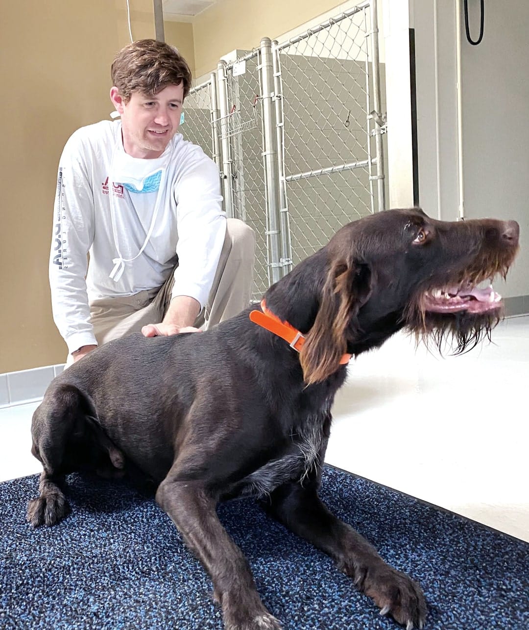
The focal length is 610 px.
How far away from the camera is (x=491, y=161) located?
17.0ft

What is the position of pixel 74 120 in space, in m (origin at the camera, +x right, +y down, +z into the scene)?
(-1.07, -1.10, 3.44)

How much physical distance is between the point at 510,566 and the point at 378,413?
4.34 ft

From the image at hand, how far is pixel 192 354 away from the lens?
5.25 feet

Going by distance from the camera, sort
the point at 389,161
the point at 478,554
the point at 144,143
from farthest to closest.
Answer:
the point at 389,161 → the point at 144,143 → the point at 478,554

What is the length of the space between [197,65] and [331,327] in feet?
30.8

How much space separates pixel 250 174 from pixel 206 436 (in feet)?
12.6

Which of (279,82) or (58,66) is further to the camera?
(279,82)

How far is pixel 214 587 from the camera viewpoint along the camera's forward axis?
121 cm

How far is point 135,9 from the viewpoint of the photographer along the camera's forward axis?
11.6 feet

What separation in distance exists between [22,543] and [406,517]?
1000 mm

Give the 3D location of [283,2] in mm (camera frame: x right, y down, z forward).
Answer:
(246, -3958, 7730)

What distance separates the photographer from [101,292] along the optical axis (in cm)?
278

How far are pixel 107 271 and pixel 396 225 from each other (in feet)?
5.54

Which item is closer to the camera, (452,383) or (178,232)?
(178,232)

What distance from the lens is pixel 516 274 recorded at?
17.9ft

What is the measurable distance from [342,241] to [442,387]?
1.86 m

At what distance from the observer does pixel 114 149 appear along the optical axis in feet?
8.50

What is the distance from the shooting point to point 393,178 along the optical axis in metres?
4.59

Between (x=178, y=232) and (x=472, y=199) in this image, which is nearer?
(x=178, y=232)

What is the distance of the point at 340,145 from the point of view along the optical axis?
16.4ft

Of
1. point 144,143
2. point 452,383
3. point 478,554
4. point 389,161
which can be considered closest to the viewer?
point 478,554

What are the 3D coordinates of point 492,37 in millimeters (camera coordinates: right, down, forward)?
(1892, -2307, 5062)
